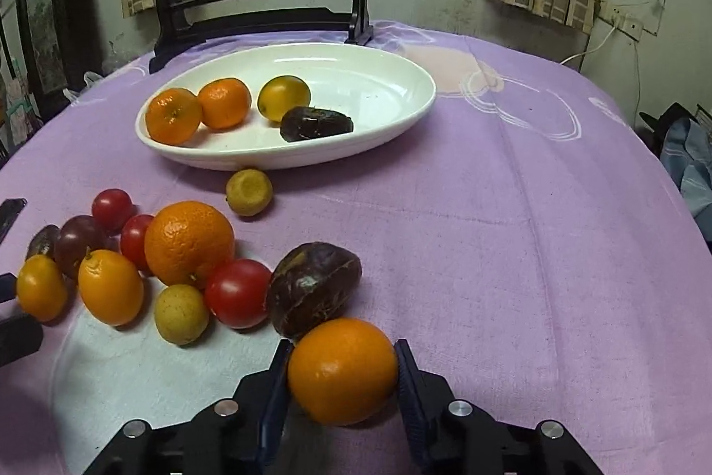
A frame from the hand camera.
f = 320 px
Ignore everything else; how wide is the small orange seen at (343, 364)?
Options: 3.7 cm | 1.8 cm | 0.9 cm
3.7 cm
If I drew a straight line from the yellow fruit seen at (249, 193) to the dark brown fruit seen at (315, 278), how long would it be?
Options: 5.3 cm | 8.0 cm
8.0 cm
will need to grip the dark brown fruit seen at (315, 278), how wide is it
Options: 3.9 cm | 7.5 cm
3.9 cm
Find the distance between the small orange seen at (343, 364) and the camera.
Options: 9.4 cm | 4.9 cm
9.4 cm
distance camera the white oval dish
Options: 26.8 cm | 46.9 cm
26.8 cm
